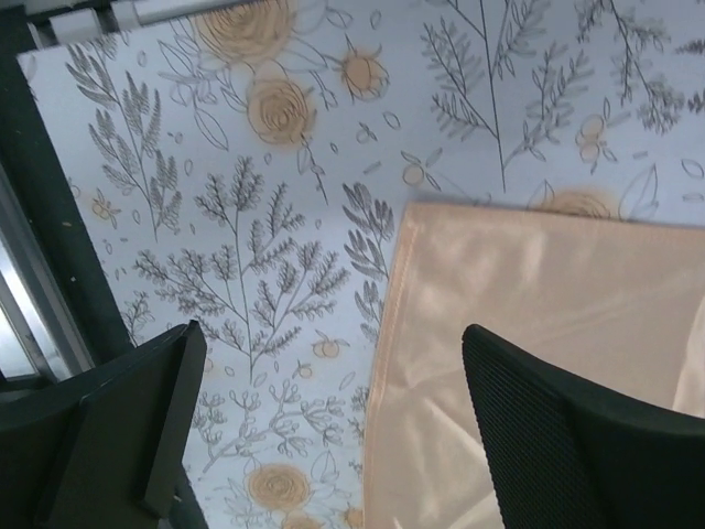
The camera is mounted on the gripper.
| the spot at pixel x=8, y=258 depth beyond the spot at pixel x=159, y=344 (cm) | 11.1 |
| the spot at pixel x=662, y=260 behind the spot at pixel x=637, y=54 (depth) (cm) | 3.4 |
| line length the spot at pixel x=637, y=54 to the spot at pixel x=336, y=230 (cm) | 14.2 |
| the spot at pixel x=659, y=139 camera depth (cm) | 20.4 |
